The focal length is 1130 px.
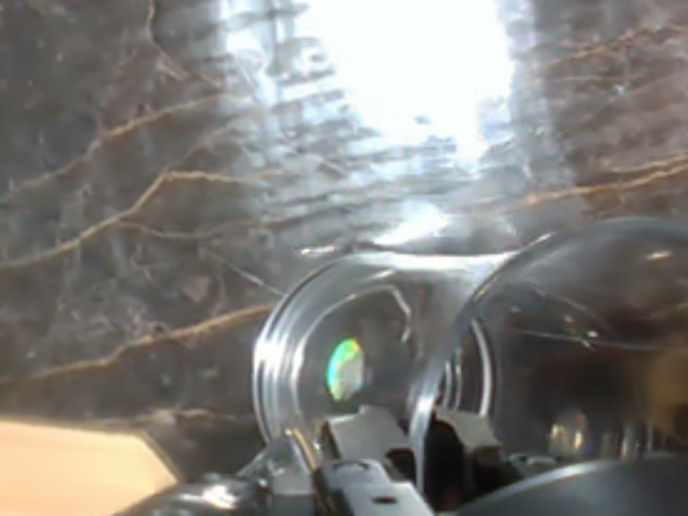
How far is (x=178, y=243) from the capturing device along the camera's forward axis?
0.35 metres

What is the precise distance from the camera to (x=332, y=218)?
348mm

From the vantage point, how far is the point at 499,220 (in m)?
0.35

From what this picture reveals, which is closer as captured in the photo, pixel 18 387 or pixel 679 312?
pixel 679 312

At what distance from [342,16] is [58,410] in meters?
0.15

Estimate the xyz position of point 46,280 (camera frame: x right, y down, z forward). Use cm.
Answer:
(-9.5, 0.7, 35.4)

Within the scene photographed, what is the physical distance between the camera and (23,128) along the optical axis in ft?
1.15

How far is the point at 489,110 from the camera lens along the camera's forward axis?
1.127ft

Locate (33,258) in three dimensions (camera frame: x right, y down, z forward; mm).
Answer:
(-99, 0, 354)

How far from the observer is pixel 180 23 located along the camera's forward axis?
0.34 meters

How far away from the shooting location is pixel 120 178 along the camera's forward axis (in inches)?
13.79

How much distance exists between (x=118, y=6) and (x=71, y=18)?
0.62 inches

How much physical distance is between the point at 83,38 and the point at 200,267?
82 mm

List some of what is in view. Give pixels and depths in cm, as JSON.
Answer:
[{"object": "cup", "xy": [631, 347], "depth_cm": 32.3}]

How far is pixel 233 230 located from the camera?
350 millimetres

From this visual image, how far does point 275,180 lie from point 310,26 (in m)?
0.05
